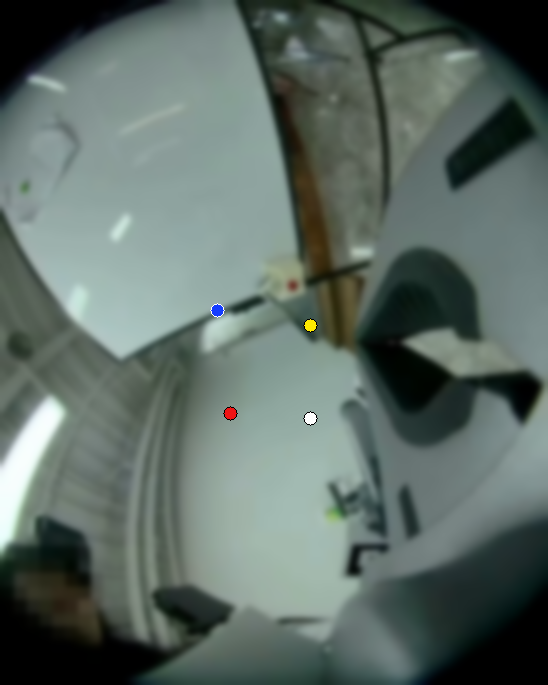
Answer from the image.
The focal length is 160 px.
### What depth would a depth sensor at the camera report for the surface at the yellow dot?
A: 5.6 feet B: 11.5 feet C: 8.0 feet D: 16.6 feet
C

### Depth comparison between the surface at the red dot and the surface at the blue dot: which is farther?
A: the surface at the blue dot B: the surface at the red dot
B

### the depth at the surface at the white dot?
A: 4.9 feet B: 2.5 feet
A

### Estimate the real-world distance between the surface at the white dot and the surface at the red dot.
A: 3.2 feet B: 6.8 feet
A

